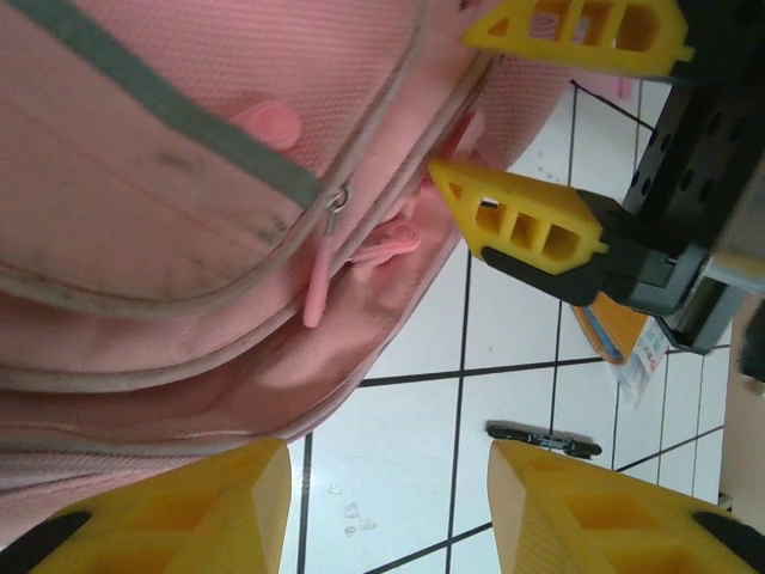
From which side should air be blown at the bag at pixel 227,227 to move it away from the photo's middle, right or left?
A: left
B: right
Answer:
B
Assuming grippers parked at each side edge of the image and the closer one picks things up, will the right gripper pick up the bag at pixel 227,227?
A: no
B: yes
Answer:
A
